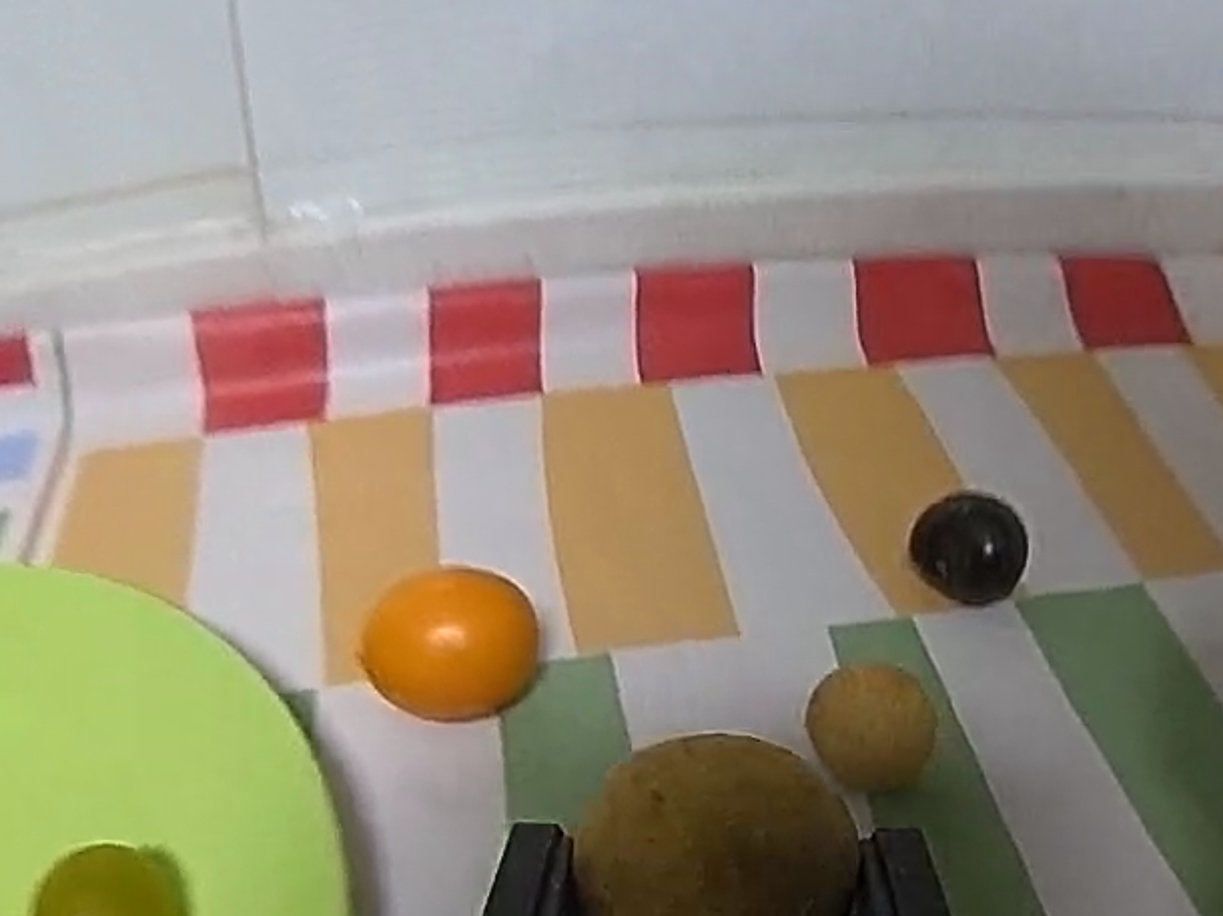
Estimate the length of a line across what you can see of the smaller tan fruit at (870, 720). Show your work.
Real size: about 2.8 cm
Opposite edges: (849, 666), (899, 793)
Size in pixels = sqrt((899 - 849)^2 + (793 - 666)^2) = 136 px
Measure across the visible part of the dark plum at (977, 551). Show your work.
Real size: about 2.9 cm
Opposite edges: (918, 514), (1020, 578)
Size in pixels = sqrt((1020 - 918)^2 + (578 - 514)^2) = 120 px
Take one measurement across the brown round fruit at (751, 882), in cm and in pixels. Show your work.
Real size: about 2.5 cm
Opposite edges: (576, 882), (855, 882)
Size in pixels = 855 - 576 = 279 px
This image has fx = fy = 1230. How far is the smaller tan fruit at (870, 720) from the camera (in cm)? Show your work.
Depth = focal length * real size / size in pixels = 1230 * 2.8 / 136 = 25.3 cm
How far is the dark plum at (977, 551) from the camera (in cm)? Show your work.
Depth = focal length * real size / size in pixels = 1230 * 2.9 / 120 = 29.7 cm
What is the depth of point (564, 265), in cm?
37.2
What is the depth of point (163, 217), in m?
0.34
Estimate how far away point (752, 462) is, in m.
0.34
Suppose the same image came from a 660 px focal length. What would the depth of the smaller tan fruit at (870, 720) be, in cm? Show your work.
Depth = focal length * real size / size in pixels = 660 * 2.8 / 136 = 13.6 cm
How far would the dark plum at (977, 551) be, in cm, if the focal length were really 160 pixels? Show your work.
Depth = focal length * real size / size in pixels = 160 * 2.9 / 120 = 3.9 cm
